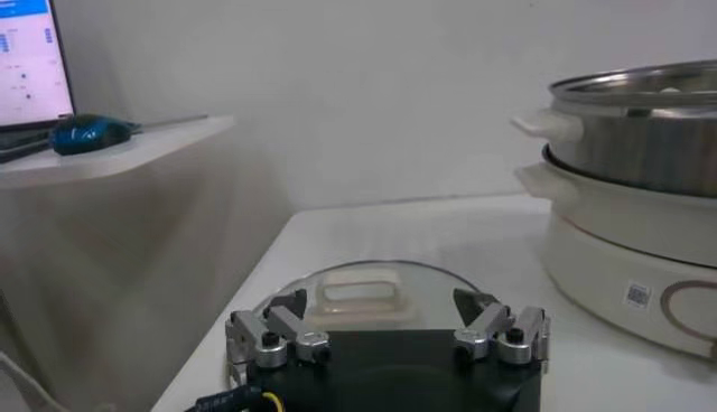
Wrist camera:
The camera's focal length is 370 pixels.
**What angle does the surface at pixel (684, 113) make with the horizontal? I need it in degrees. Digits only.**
74

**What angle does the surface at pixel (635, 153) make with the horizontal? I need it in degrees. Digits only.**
87

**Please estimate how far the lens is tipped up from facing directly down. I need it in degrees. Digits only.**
69

